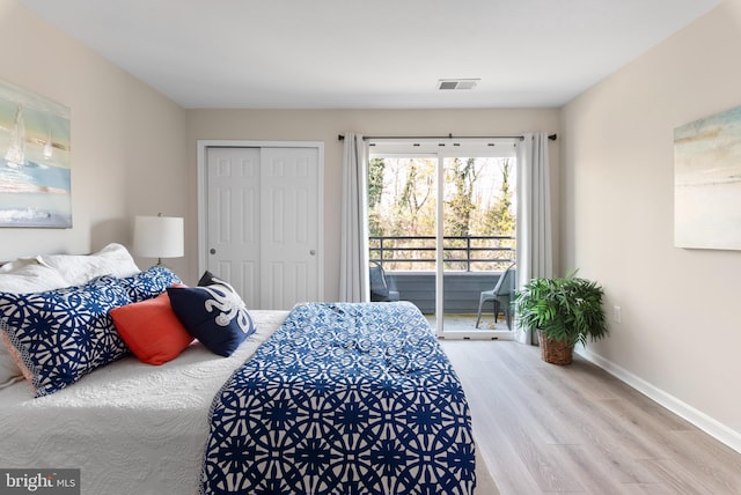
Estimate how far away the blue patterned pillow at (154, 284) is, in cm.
211.1
